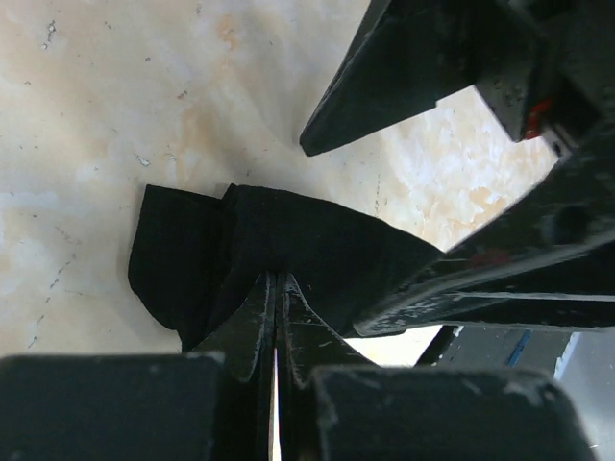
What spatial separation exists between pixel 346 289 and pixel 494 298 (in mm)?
51

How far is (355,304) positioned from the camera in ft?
0.542

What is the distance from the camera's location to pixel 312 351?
8.3 centimetres

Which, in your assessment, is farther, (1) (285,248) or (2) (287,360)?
(1) (285,248)

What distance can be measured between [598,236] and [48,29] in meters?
0.170

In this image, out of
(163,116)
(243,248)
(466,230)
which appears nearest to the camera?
(243,248)

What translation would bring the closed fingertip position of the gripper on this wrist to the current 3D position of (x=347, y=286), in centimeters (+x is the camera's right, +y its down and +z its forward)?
(2.6, 0.2, 1.2)

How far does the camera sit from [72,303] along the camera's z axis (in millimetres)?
136

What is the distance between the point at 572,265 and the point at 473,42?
0.325 feet

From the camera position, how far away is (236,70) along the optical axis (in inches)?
7.19

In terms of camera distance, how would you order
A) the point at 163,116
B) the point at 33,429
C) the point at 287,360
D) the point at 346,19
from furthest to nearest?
1. the point at 346,19
2. the point at 163,116
3. the point at 287,360
4. the point at 33,429

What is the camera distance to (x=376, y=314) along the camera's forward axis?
135 mm

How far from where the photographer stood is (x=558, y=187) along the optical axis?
0.093 m

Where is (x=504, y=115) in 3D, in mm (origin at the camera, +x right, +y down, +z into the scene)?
(78, -46, 170)

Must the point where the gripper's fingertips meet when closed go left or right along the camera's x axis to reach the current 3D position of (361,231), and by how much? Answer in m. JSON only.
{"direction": "right", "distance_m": 0.032}

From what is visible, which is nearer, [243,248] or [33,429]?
[33,429]

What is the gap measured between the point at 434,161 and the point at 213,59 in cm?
16.0

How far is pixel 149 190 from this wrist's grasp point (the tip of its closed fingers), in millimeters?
59

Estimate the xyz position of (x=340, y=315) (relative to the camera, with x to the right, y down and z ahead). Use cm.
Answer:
(1.3, 3.4, 16.6)

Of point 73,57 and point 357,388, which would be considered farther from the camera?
point 73,57

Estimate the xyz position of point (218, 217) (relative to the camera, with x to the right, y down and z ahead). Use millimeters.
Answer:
(-34, -5, 155)

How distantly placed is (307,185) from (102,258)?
10.1cm

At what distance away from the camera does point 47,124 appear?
133 mm

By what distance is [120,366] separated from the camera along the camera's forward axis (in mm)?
34

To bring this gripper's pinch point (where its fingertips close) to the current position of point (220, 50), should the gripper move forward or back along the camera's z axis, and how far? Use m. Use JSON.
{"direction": "forward", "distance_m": 0.029}

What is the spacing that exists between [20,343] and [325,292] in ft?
0.342

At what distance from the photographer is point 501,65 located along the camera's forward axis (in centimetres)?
15.8
